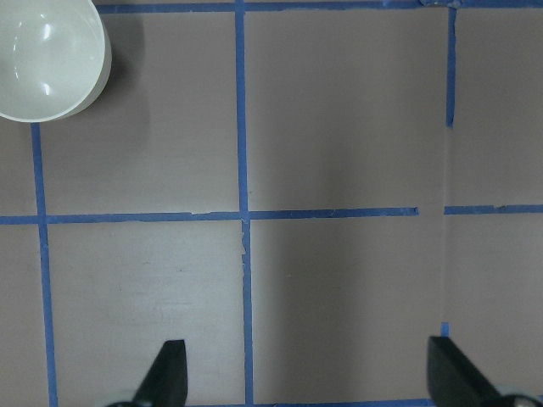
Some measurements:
### please estimate depth for the surface at (109,332)
A) 78.0 cm B) 29.2 cm C) 127.4 cm D) 47.7 cm
D

### Checking: how far is the surface at (109,332) from the surface at (445,304)?
A) 40.9 cm B) 18.8 cm C) 88.8 cm D) 192.8 cm
A

### Please estimate how far the surface at (298,232) lies from the surface at (344,364).
A) 10.5 cm B) 17.3 cm
B

### Let me know whether the surface at (99,182) is farther from the camera than 72 cm.
A) Yes B) No
B

### Tell me the distance from the viewpoint to the surface at (445,225).
A) 11.6 cm B) 46.8 cm C) 5.8 cm D) 23.3 cm
B

### what depth is the surface at (344,364) at
A) 48.2 cm B) 73.9 cm
A

